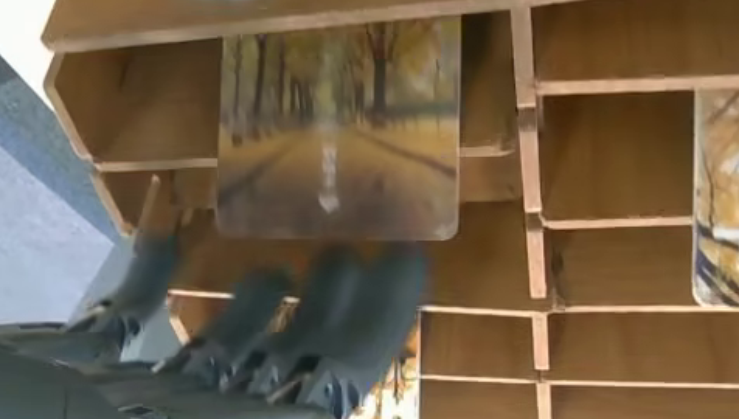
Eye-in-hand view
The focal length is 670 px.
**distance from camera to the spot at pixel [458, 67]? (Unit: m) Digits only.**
0.148

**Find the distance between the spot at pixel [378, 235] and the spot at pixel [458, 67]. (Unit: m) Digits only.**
0.040

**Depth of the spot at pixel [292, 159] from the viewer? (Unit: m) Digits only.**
0.150

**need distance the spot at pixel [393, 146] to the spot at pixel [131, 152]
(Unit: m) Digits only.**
0.068

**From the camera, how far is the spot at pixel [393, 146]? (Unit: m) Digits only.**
0.147

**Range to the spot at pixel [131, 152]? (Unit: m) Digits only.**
0.165

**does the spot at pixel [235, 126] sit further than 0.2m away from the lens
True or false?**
false

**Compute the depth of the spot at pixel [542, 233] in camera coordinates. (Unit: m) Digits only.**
0.161

